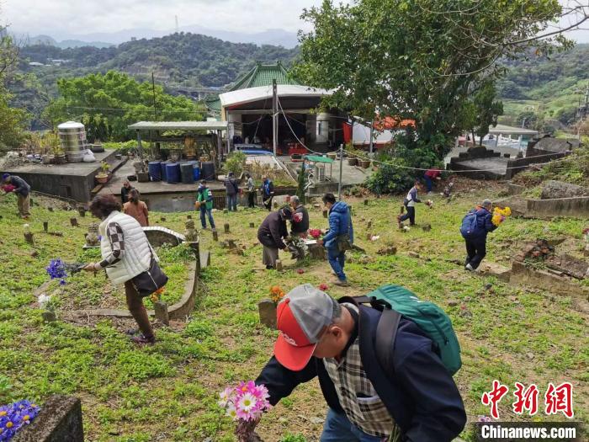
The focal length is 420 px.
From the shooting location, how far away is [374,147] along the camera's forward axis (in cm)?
3102

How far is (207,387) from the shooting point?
14.4 feet

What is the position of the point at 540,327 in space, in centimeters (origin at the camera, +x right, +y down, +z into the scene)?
(371, 160, 632)

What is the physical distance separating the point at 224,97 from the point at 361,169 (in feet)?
42.8

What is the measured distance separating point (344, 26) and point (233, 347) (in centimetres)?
1618

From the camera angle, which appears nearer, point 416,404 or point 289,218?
point 416,404

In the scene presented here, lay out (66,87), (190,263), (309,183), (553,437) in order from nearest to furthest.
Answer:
1. (553,437)
2. (190,263)
3. (309,183)
4. (66,87)

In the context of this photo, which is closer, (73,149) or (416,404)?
(416,404)

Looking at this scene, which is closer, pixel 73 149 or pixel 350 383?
pixel 350 383

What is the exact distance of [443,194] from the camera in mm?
17219

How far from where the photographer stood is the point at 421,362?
1.85 m

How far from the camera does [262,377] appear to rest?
8.25 feet

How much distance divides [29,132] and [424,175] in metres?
20.4

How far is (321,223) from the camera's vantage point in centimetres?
1362

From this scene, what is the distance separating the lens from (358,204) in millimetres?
17438

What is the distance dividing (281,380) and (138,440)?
1838 mm

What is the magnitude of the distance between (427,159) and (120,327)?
15.8 metres

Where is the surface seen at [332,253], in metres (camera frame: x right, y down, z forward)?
(0.70, 0.60, 7.68)

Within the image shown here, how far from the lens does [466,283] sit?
809 cm

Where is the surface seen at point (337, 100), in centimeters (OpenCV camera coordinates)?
(201, -557, 1942)

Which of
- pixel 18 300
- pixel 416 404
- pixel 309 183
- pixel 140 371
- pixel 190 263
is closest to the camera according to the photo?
pixel 416 404

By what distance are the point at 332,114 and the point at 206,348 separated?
29.3 metres

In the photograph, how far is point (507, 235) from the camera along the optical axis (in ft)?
34.7
